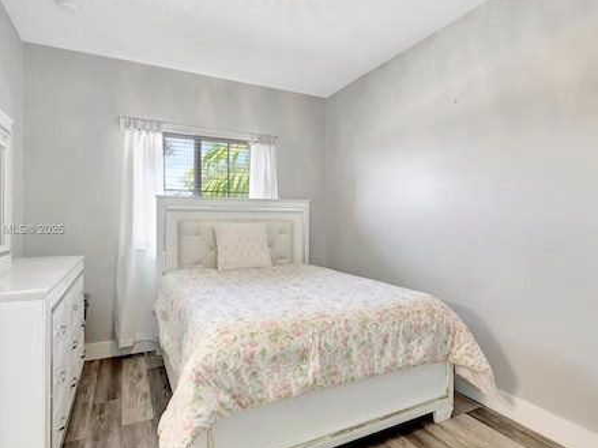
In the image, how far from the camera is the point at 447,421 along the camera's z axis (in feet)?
6.81

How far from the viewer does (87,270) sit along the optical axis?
320cm

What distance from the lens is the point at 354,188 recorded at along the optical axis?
12.0 feet

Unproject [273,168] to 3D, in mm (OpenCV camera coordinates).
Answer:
(-248, -568, 3833)

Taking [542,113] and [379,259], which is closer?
[542,113]

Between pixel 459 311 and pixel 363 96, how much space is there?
2181mm

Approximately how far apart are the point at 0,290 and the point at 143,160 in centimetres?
201

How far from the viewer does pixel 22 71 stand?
3.00 meters

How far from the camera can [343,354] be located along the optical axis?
1.70m

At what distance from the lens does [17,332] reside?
4.69 feet

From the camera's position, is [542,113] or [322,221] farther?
[322,221]

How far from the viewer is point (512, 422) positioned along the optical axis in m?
2.05

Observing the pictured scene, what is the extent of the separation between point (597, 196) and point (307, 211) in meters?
2.43

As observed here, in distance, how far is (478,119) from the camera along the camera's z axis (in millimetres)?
2300

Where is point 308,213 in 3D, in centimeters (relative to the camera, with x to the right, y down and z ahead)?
(11, -11, 375)

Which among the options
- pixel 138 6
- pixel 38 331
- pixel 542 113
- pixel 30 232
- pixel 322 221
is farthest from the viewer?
pixel 322 221

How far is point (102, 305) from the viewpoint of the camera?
3.25 m

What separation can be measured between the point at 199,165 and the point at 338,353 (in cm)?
251

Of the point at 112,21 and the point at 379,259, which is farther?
the point at 379,259

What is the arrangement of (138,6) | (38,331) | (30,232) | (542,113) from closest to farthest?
1. (38,331)
2. (542,113)
3. (138,6)
4. (30,232)

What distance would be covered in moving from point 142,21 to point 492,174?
2.54 m

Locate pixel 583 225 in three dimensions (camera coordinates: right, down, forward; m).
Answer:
(1.43, 0.01, 1.75)

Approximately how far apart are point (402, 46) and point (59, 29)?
8.29 feet
